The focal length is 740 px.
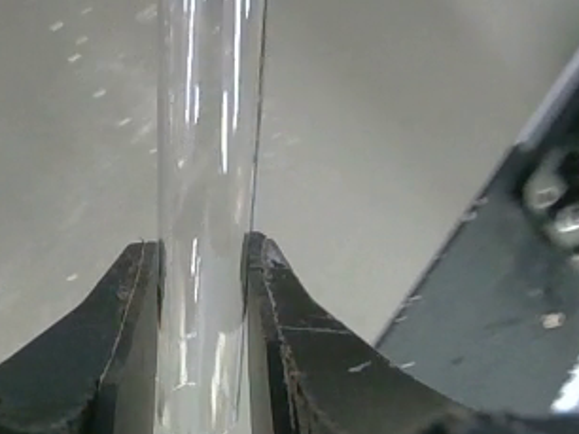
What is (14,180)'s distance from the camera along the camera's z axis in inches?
9.83

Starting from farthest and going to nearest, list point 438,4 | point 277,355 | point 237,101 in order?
point 438,4
point 237,101
point 277,355

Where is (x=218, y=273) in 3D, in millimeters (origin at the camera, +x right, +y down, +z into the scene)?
(-12, 10, 127)

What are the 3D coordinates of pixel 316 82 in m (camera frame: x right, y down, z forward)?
(0.011, -0.058, 0.318)

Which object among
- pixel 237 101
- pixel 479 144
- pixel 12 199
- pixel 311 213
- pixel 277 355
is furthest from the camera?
pixel 479 144

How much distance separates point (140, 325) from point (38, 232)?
171 mm

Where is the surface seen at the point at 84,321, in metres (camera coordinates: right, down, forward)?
(-0.028, 0.014, 0.098)

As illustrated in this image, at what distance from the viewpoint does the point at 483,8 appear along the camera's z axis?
0.369m

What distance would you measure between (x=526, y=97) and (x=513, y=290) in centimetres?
9.8

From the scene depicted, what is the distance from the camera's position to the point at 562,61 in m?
0.403

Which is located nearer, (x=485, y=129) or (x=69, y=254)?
(x=69, y=254)

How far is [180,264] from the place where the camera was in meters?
0.127

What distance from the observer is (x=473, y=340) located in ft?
1.247

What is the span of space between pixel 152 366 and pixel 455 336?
0.306 meters

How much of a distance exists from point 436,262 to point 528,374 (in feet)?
0.287

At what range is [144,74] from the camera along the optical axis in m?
0.274

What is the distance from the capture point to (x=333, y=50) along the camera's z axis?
322 mm

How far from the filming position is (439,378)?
0.369 meters

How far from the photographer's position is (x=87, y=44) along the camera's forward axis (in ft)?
0.853

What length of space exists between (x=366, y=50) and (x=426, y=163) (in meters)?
0.063

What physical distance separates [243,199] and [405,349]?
0.246m

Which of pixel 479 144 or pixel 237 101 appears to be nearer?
pixel 237 101
